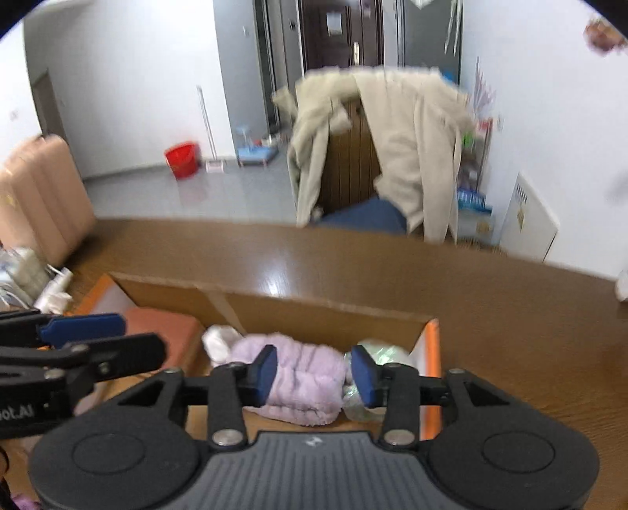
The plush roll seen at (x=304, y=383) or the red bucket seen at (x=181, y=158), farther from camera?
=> red bucket
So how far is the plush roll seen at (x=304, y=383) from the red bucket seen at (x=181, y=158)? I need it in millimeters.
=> 2799
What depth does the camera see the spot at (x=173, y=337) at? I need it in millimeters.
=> 249
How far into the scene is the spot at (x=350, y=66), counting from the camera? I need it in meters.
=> 3.319
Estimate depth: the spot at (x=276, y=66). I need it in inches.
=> 112.3
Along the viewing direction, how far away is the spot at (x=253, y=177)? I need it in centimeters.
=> 231.2
